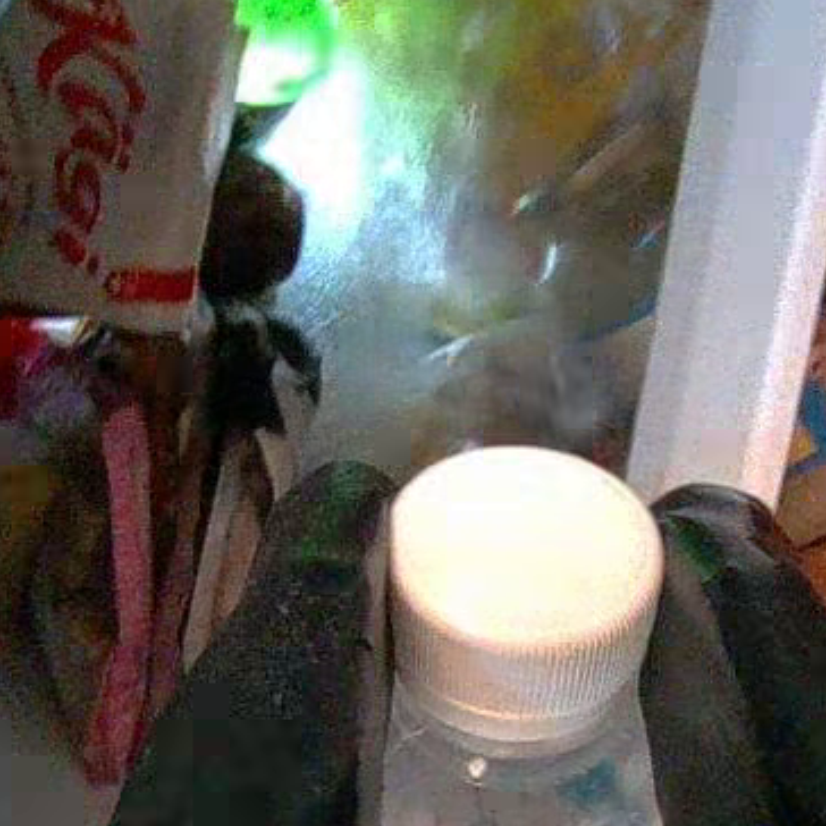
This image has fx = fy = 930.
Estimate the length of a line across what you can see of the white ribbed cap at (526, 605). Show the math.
Physical size ≈ 3.0 cm
Opposite edges: (526, 448), (526, 740)
Apparent size = 740 − 448 = 292 px
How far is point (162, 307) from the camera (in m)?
0.308
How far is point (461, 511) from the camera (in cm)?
9.1
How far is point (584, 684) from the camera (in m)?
0.083
